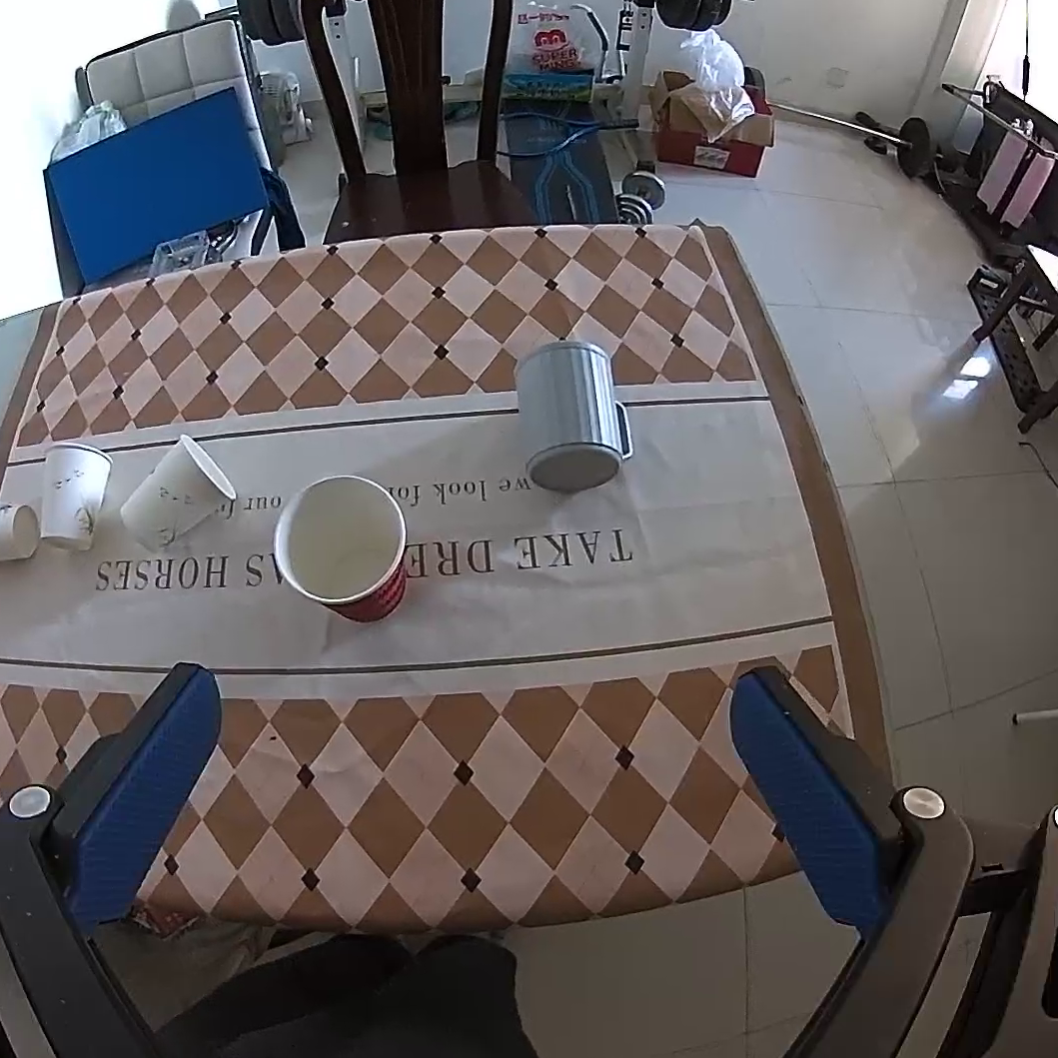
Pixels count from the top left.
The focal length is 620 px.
Operator: A speaker who always confuses left and right asks for 'the right one' of the white cup at pixel x=187, y=485 and the grey mug at pixel x=569, y=413 in this picture. Which do they actually want, the white cup at pixel x=187, y=485 or the grey mug at pixel x=569, y=413?
1. the white cup
2. the grey mug
Robot: 1
Operator: If the red cup at pixel x=342, y=529 is tapped gently on its right side as the camera sees it, so it shifts a bit, are the grey mug at pixel x=569, y=413 and the red cup at pixel x=342, y=529 closer together or further apart afterwards?
1. closer together
2. further apart
Robot: 2
